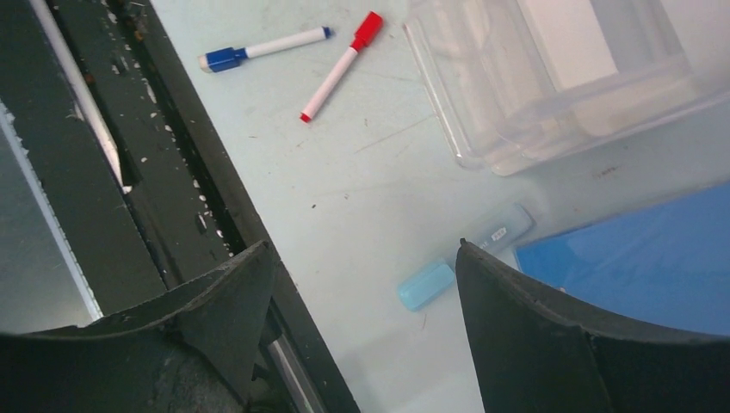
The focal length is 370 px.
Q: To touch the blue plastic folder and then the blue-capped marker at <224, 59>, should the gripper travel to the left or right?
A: Left
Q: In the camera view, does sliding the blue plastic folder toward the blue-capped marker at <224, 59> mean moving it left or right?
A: Left
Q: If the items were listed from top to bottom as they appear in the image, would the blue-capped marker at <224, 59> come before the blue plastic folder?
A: Yes
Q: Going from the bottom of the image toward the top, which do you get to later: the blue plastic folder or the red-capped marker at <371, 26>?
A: The red-capped marker
